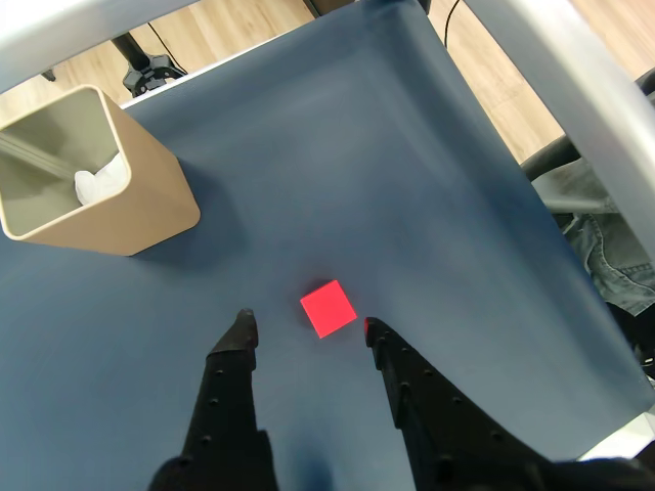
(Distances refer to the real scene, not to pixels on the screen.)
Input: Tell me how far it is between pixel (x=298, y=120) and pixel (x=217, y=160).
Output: approx. 7.2 centimetres
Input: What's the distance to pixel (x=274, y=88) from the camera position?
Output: approx. 20.5 centimetres
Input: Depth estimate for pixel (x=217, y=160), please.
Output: approx. 19.9 centimetres
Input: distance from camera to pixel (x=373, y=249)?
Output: approx. 18.9 centimetres
